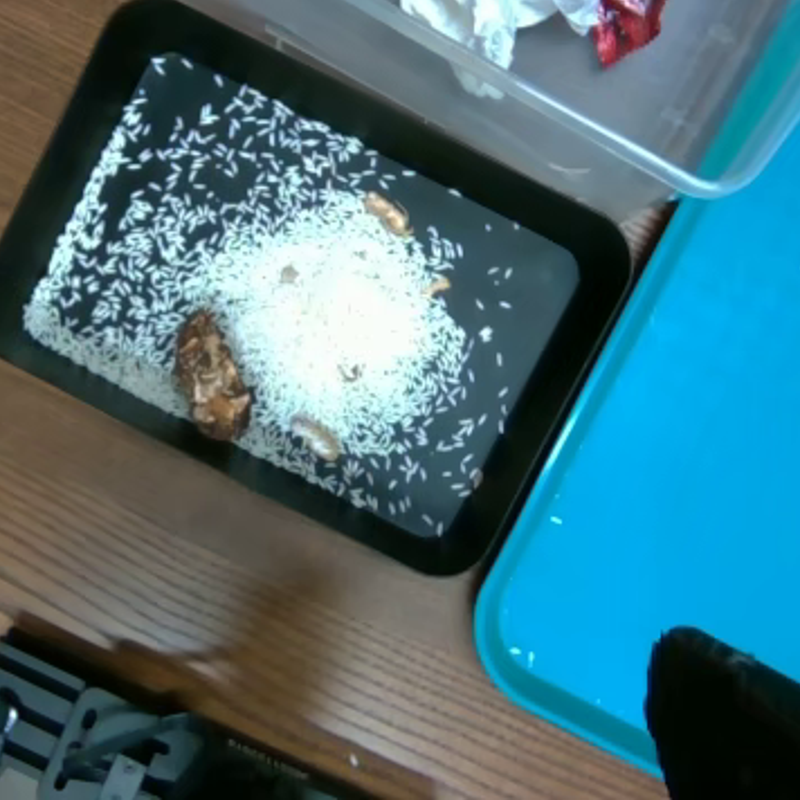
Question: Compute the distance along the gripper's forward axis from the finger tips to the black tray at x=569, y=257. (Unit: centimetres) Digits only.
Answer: 29.3

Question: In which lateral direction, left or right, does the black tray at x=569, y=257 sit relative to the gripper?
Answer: right

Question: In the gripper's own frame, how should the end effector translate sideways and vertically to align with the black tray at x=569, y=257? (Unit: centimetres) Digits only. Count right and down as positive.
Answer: (13.5, 2.6)

